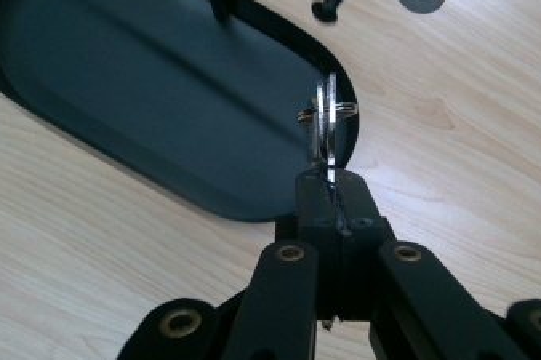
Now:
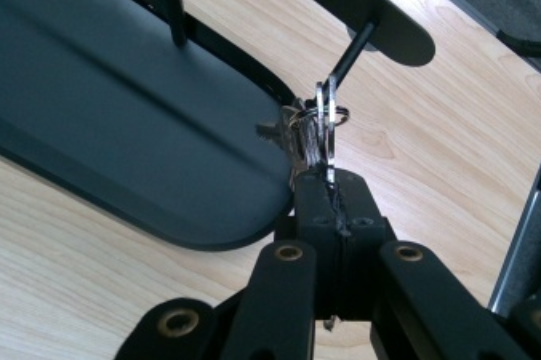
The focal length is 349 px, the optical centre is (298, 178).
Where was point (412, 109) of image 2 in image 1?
[473, 73]
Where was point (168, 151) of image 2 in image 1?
[211, 125]
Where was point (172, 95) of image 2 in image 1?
[214, 69]
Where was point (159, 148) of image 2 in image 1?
[202, 122]
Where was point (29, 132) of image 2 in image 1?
[85, 110]
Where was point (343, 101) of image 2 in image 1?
[391, 68]
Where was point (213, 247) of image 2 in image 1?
[256, 221]
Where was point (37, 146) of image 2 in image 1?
[92, 123]
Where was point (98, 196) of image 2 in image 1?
[145, 169]
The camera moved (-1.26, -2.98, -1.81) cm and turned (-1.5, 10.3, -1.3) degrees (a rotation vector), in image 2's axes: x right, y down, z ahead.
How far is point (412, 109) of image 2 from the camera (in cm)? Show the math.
In image 1: (473, 73)
Lens distortion: small
Without the rotation = (473, 73) rotated by (1.5, -10.3, 1.3) degrees = (403, 74)
Disparity in y = 74 - 109 = -35 px
Pixels from centre = 74 - 178 = -104 px
Depth = (focal length × move down - pixels from centre × move ahead) / disparity = (349 × (-2.98) - (-104) × (-1.81)) / (-35) = (-1040.02 - 188.24) / (-35) = -1228.26 / (-35) = 35.1 cm
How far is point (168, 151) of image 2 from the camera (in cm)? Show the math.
In image 1: (211, 125)
Lens distortion: small
Without the rotation = (211, 125) rotated by (1.5, -10.3, 1.3) degrees = (141, 109)
Disparity in y = 109 - 151 = -42 px
Pixels from centre = 109 - 178 = -69 px
Depth = (focal length × move down - pixels from centre × move ahead) / disparity = (349 × (-2.98) - (-69) × (-1.81)) / (-42) = (-1040.02 - 124.89) / (-42) = -1164.91 / (-42) = 27.7 cm
